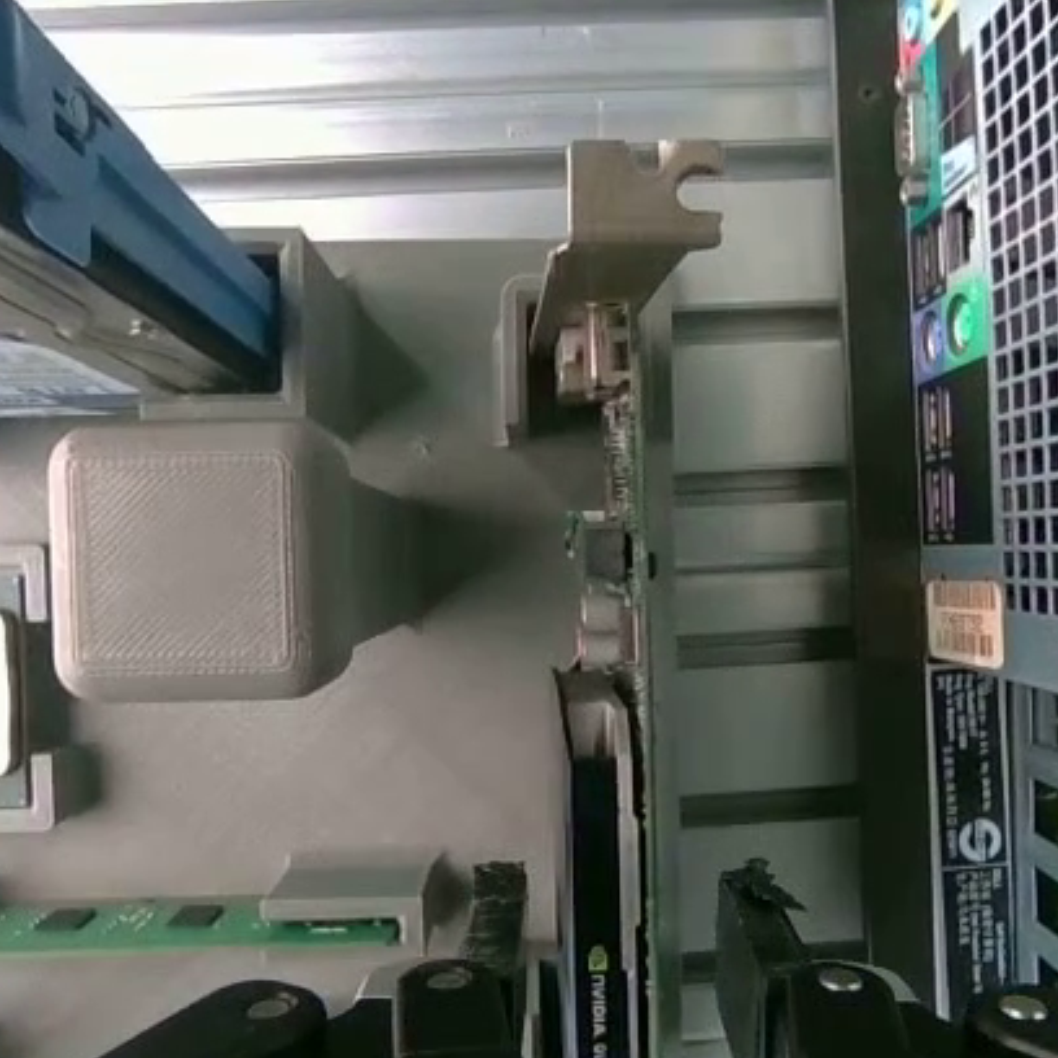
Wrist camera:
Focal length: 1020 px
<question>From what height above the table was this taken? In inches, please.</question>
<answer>Roughly 9.8 in.</answer>
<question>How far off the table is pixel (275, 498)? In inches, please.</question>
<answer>Roughly 5.6 in.</answer>
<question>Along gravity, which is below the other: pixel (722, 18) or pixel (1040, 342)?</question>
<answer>Pixel (722, 18).</answer>
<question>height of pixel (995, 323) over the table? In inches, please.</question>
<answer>Roughly 2.3 in.</answer>
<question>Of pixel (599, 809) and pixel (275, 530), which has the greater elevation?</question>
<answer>Pixel (275, 530).</answer>
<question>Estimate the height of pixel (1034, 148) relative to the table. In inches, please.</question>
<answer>Roughly 3.0 in.</answer>
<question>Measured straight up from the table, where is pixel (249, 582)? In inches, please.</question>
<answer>Roughly 5.6 in.</answer>
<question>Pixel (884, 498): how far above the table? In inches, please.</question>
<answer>Roughly 0.7 in.</answer>
